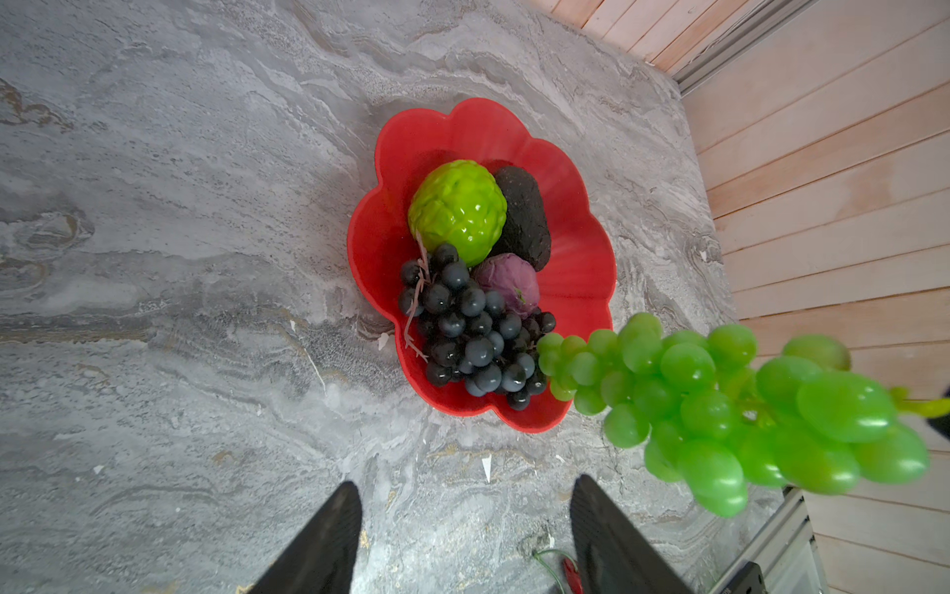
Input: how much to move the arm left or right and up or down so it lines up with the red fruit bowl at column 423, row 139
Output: left by 0.029 metres, up by 0.080 metres
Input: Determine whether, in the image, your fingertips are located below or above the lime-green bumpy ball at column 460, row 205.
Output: below
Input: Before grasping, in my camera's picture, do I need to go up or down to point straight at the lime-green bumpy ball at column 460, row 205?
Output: up
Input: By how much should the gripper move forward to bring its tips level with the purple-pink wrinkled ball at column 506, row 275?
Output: 0.177 metres
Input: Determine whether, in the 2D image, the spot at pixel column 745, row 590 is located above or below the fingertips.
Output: below
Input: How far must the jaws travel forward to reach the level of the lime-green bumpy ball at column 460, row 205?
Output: 0.169 metres
